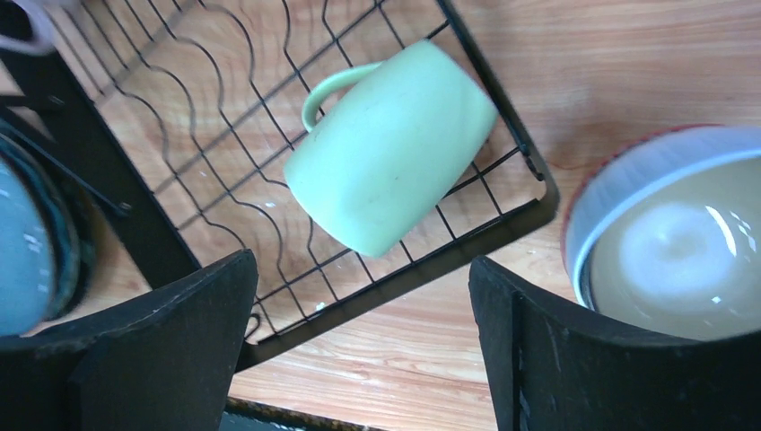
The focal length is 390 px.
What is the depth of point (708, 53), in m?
0.222
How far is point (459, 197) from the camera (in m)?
0.283
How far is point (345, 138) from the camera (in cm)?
19.0
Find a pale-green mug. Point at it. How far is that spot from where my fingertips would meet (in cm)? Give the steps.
Where the fingertips would meet: pixel (361, 260), depth ≈ 14.9 cm
Pale-green mug: pixel (381, 157), depth ≈ 18.6 cm
Ahead = object depth - fingertip depth = 18.6 - 14.9 = 3.7 cm
Right of the fingertips ≈ 0.8 cm
Down from the fingertips ≈ -4.5 cm
Straight-line distance = √(ahead² + right² + down²) = √(3.7² + 0.8² + (-4.5)²) = 5.9 cm
